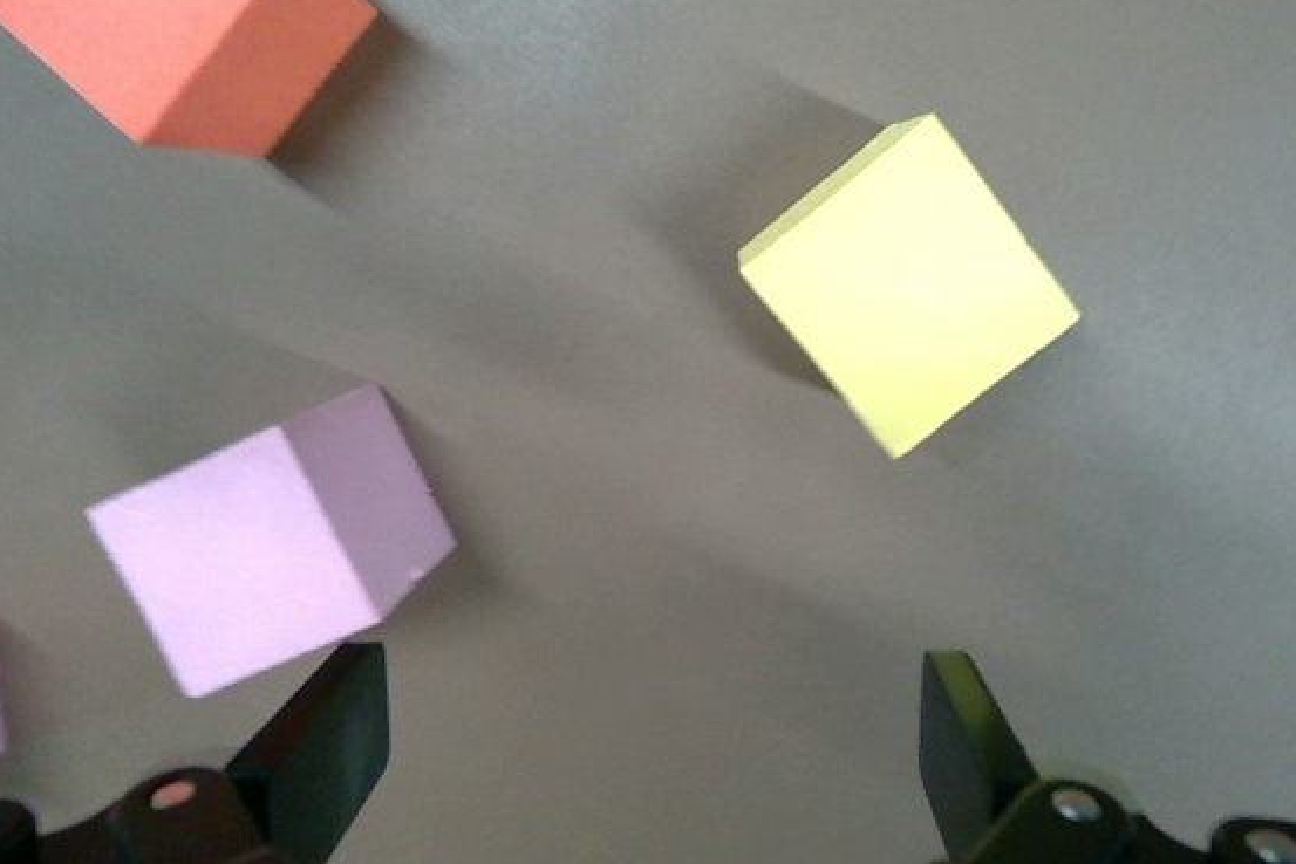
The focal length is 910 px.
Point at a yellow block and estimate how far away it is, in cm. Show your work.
Position in the image: (901, 275)
Edges: (812, 355), (1001, 209)
Span in pixels = sqrt((1001 - 812)^2 + (355 - 209)^2) = 239 px
True span ≈ 5.8 cm
Depth = focal length * true span / span in pixels = 910 * 5.8 / 239 = 22.1 cm
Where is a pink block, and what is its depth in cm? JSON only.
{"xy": [287, 542], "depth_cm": 23.9}
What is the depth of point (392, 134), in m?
0.281
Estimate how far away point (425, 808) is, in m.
0.322
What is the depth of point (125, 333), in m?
0.295
